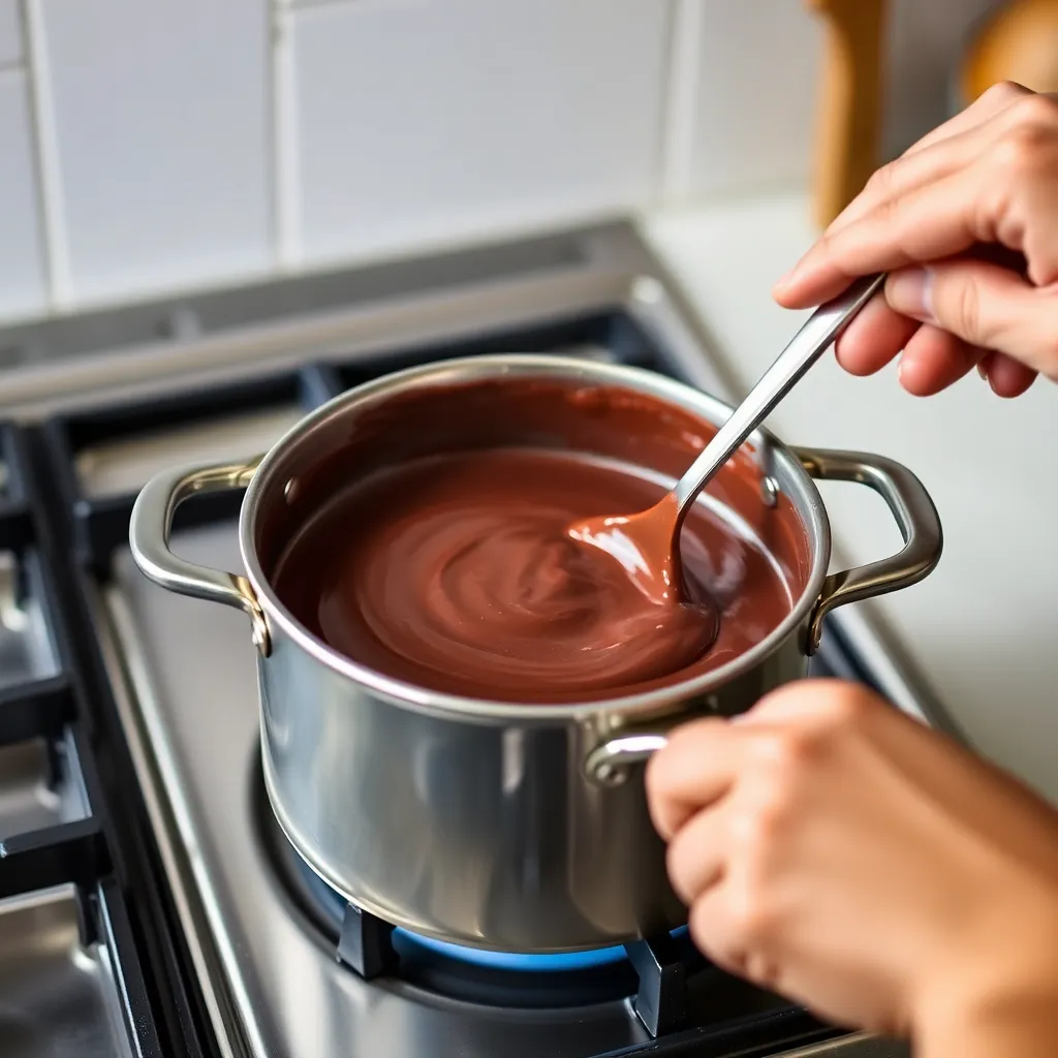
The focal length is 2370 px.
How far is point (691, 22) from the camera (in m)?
0.991
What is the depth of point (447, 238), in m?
1.016
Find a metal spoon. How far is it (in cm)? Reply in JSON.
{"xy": [670, 514], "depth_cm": 75.6}
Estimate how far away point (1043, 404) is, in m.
0.963
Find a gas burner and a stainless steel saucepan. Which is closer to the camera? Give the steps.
Gas burner: at (492, 971), depth ≈ 74.3 cm
Stainless steel saucepan: at (479, 761), depth ≈ 65.2 cm
Depths: 65.2 < 74.3
Closer: stainless steel saucepan
